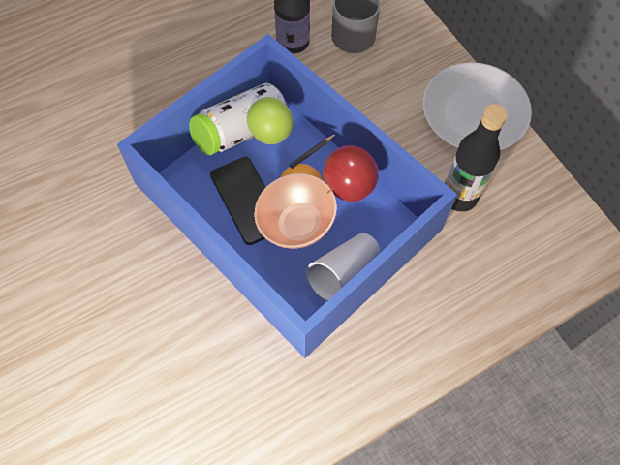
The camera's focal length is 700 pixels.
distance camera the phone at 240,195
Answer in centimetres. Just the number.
111
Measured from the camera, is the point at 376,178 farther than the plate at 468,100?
No
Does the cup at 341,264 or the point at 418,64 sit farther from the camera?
point at 418,64
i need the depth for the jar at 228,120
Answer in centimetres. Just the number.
107
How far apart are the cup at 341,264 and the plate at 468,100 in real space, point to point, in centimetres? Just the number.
42
